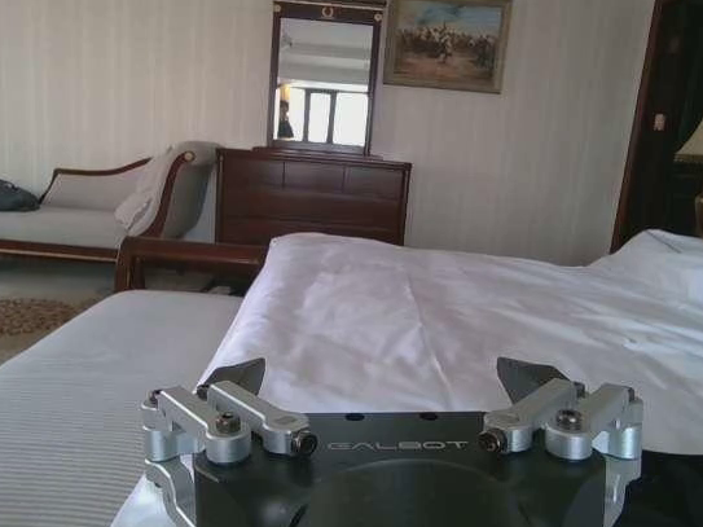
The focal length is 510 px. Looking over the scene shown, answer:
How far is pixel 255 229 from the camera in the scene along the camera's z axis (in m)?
3.046

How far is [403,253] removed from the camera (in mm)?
1499

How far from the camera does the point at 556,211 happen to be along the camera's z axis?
3552 millimetres

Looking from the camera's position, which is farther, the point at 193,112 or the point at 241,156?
the point at 193,112

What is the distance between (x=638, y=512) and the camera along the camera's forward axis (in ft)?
1.452

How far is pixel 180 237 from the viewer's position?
3.213 m

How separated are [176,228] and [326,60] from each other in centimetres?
143.4

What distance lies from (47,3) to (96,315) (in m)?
2.902

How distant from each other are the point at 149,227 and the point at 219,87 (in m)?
1.127

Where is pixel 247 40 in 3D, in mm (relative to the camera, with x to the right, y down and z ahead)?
(-671, -1443, 3263)

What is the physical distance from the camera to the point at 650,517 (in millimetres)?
435

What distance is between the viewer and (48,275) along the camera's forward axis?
3.100 metres

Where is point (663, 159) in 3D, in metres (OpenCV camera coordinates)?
(2.043, -0.678, 3.291)

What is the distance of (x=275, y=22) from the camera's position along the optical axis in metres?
3.174

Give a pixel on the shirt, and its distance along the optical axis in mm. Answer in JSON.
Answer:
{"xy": [702, 497], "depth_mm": 471}

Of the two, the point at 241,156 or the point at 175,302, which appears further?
the point at 241,156

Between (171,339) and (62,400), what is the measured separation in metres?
0.312

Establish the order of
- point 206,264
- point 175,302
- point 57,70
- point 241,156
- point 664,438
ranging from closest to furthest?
point 664,438
point 175,302
point 206,264
point 241,156
point 57,70
